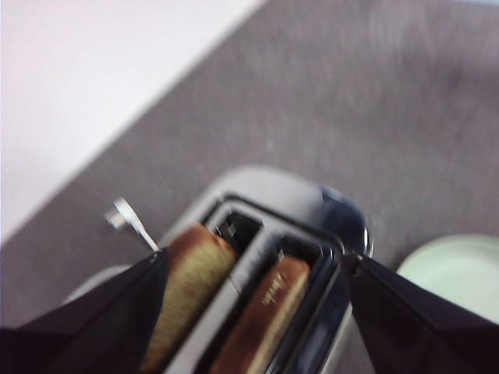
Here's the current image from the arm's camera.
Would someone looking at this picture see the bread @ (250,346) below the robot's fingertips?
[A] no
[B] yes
B
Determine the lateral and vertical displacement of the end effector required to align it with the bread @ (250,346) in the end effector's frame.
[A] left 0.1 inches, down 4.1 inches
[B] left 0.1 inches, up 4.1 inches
A
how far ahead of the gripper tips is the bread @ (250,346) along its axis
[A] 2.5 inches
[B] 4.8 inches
A
